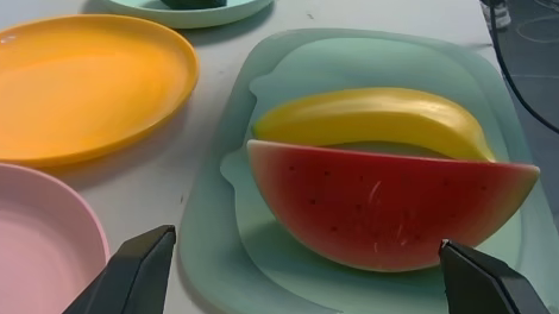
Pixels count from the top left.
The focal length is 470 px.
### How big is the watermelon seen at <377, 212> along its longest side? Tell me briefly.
About 0.108 metres.

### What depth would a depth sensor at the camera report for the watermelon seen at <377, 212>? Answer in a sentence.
The depth is 0.215 metres.

